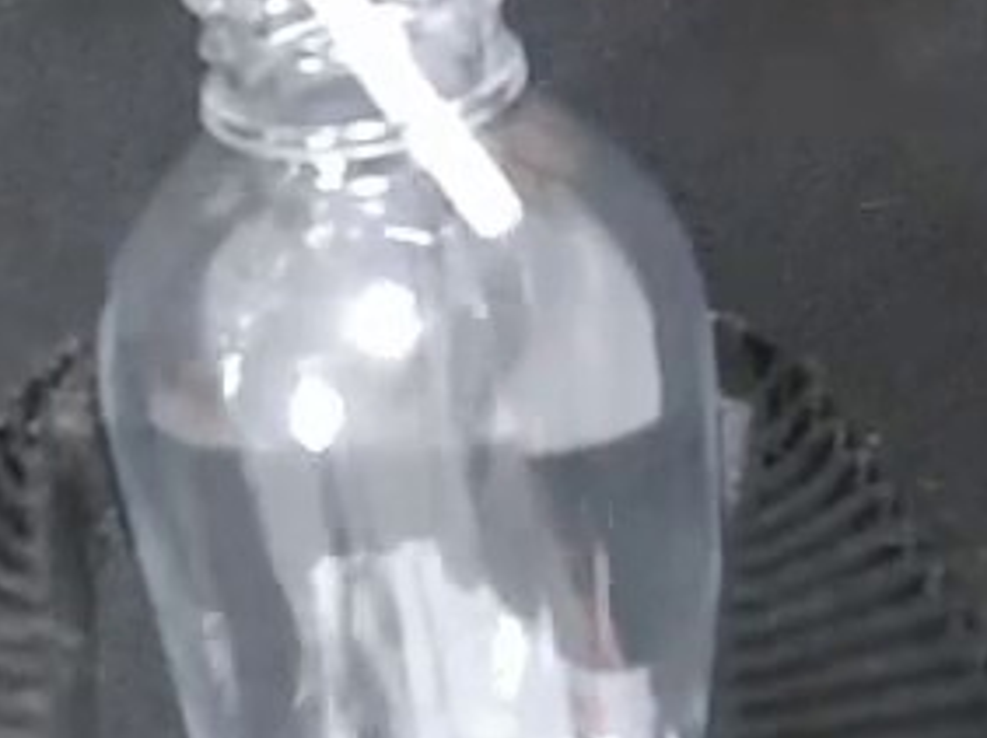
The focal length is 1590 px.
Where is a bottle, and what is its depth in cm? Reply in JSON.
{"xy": [421, 463], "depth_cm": 10.9}
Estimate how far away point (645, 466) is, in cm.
11.3
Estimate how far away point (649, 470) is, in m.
0.113
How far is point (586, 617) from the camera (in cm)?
11.2
